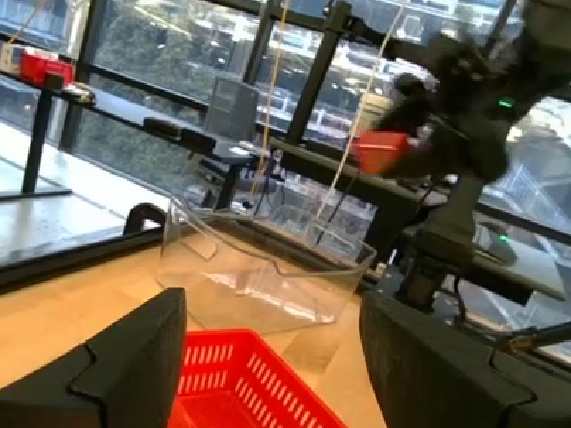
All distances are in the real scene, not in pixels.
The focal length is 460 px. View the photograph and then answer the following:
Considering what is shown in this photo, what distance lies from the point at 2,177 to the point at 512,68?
3432mm

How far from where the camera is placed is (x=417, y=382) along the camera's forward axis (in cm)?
8.1

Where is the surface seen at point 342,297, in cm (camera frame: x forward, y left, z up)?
(60.4, -7.2, -10.9)

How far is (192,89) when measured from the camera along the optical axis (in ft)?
11.919

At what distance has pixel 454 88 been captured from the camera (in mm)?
483

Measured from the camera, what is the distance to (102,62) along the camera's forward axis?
3.836 metres

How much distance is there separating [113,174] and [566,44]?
3.993 m

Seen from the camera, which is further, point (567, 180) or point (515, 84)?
point (567, 180)

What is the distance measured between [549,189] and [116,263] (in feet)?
10.335

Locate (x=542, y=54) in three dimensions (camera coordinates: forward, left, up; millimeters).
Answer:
(438, -224, 141)

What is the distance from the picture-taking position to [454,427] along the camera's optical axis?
0.233ft

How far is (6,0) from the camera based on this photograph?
13.413ft

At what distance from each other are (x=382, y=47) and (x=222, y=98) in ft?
6.530

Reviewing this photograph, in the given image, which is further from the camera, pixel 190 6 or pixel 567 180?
pixel 190 6

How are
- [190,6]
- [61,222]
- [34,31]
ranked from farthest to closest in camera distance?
1. [34,31]
2. [190,6]
3. [61,222]

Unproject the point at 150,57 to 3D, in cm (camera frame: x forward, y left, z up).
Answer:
(369.3, 111.6, 129.1)

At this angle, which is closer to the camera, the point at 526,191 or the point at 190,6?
the point at 526,191

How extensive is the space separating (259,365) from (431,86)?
35.1 cm

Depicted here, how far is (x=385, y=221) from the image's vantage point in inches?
47.23

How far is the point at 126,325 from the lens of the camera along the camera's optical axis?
80 millimetres

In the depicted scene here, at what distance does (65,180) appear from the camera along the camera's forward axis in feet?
11.532

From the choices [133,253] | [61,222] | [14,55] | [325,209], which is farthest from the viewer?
[61,222]

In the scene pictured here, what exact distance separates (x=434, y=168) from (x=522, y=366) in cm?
43.4
